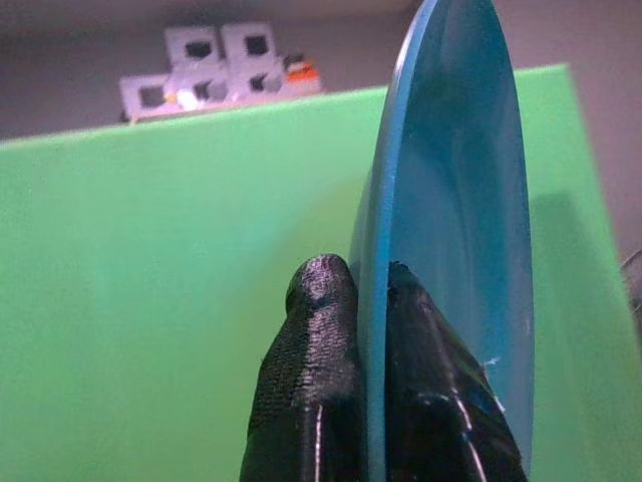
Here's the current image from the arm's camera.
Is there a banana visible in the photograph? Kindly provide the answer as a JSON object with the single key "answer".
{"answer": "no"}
Distance of the plate near x=451, y=242 from the lens? Write numbers in words.
one hundred eighty-three millimetres
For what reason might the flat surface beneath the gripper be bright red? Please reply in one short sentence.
The flat surface beneath the gripper is in fact green, not red.
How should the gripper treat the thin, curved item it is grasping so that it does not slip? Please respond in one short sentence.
It should maintain a steady, moderate grip on the rim and move slowly until the item is fully supported.
Give the 3D distance separating the plate near x=451, y=242 and the spot at x=494, y=135. Write numbers in words.
fifty-four millimetres
How far away does the spot at x=503, y=339 sit from the point where this was shot? Write numbers in words.
two hundred twelve millimetres
